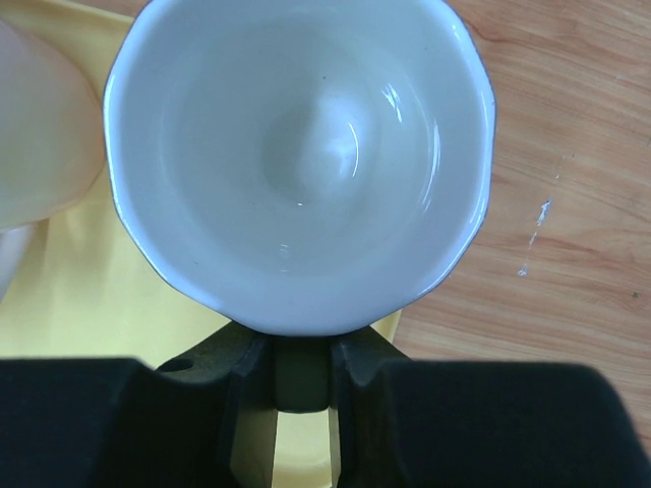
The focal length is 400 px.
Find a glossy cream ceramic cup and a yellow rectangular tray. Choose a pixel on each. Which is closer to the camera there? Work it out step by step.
Glossy cream ceramic cup: at (299, 142), depth ≈ 11.6 cm
Yellow rectangular tray: at (84, 297), depth ≈ 20.6 cm
Depths: 11.6 < 20.6
Closer: glossy cream ceramic cup
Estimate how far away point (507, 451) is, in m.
0.03
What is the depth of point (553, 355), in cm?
21.9
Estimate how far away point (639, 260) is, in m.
0.21
